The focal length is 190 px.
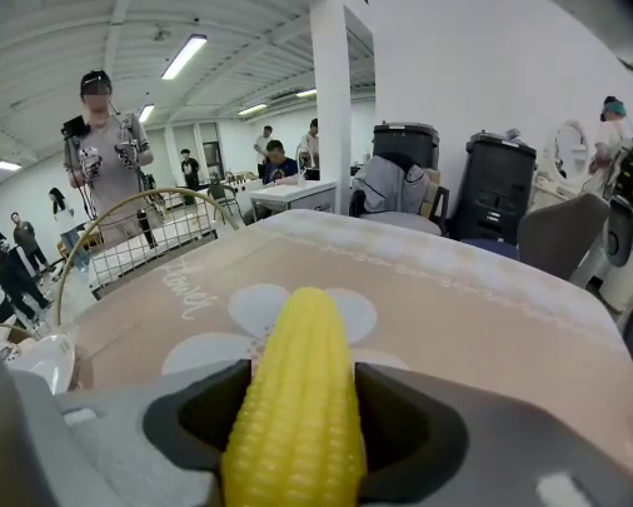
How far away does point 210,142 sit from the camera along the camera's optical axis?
4926 mm

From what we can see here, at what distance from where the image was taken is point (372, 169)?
1.08 m

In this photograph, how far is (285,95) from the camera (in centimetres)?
415.1

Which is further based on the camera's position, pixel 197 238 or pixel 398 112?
pixel 398 112

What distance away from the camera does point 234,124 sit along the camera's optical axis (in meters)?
4.89

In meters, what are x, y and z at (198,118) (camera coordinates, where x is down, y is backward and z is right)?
(-4.133, -4.381, -3.414)

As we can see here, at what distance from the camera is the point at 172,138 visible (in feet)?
13.58

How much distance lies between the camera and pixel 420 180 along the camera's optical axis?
3.282 feet

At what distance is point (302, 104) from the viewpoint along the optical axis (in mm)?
4418

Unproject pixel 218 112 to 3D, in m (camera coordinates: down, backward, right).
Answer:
(-4.370, -4.582, -2.867)

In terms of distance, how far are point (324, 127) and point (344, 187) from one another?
59.9cm

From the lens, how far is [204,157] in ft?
16.20

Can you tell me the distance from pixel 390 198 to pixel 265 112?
567.6 centimetres

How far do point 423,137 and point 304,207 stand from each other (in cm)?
115.7

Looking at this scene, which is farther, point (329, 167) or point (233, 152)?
point (233, 152)

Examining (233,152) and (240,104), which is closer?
(240,104)

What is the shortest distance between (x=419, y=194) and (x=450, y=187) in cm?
128.1
